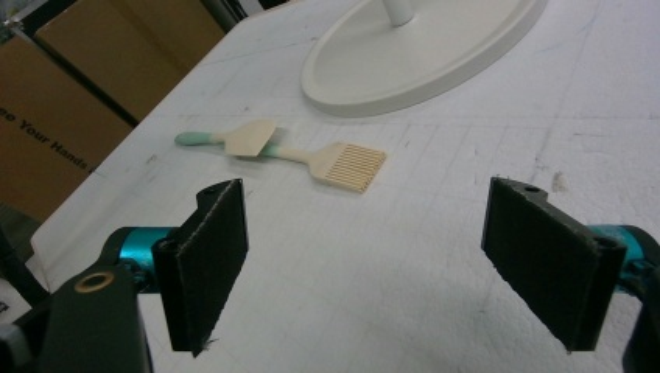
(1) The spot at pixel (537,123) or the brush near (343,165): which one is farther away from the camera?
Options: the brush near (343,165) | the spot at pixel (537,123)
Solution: the brush near (343,165)
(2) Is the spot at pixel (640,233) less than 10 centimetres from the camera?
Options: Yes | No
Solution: Yes
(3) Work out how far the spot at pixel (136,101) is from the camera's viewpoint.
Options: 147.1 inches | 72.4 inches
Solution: 72.4 inches
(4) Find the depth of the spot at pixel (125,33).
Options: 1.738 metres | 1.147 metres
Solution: 1.738 metres
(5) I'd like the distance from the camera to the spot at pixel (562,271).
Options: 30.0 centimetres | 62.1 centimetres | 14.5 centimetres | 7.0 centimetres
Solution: 7.0 centimetres
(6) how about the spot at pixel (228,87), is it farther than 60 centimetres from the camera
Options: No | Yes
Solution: No
